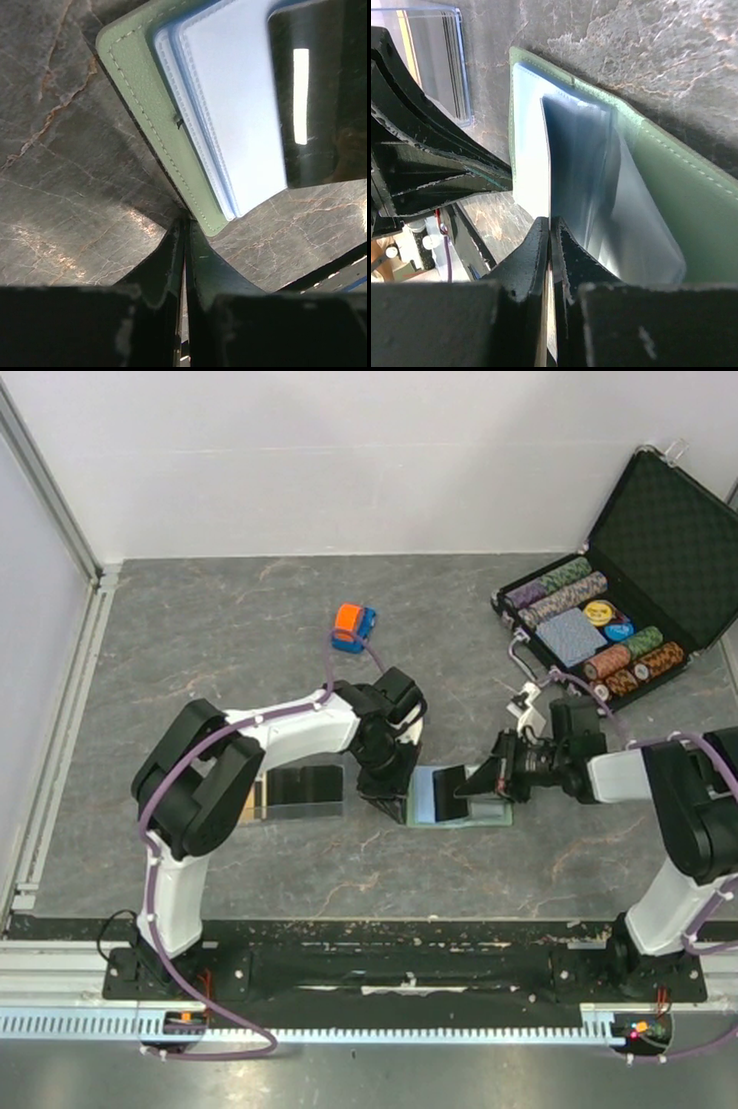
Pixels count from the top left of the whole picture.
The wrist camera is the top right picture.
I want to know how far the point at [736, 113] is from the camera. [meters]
Depth: 0.086 meters.
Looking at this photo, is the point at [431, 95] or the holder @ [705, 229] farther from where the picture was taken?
The point at [431, 95], I'd say.
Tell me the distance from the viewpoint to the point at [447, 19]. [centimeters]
25.1 centimeters from the camera.
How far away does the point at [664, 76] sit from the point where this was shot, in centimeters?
I'd say 10.3 centimeters.
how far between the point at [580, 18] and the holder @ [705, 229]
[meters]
About 0.091 meters apart.
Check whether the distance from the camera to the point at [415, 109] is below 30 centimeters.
Yes.
